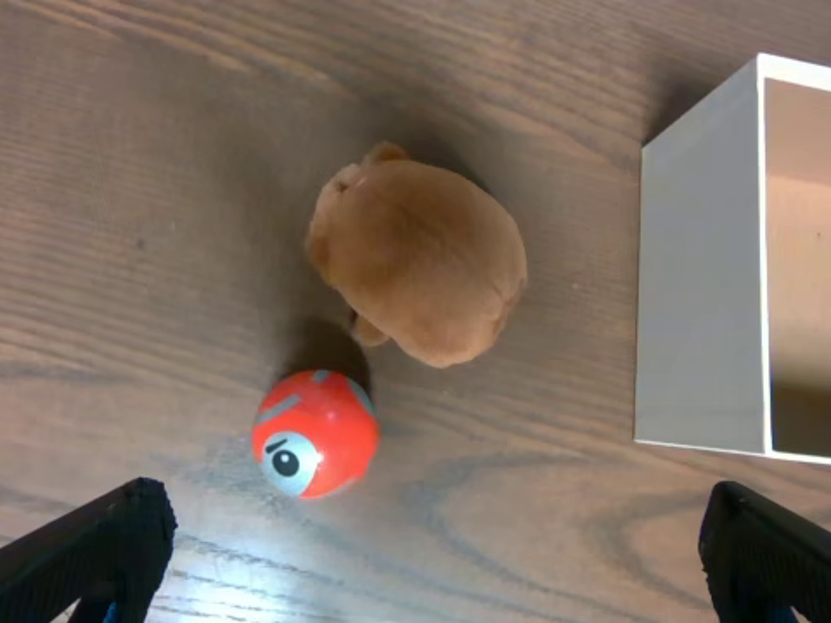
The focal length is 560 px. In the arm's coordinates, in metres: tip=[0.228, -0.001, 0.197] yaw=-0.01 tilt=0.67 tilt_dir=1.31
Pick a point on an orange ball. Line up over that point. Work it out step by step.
Orange ball: at (314, 431)
Spot straight below the gripper: (355, 454)
Offset right in the image ≈ -0.018 m
Offset up in the image ≈ 0.010 m
Image right, in the arm's axes = (cos(yaw), sin(yaw)) = (cos(-0.01), sin(-0.01)) = (1.000, -0.010)
Image up, in the arm's axes = (-sin(yaw), cos(yaw)) = (0.010, 1.000)
Move = offset right · image right + offset up · image up = -0.018 · (1.000, -0.010) + 0.010 · (0.010, 1.000) = (-0.018, 0.010) m
Goal = tip + move = (0.228, -0.001) + (-0.018, 0.010) = (0.210, 0.009) m
Length of the move = √((-0.018)² + 0.010²) = 0.021 m
Lined up to begin with (within 0.02 m)? 0.021 ≥ 0.02, so no
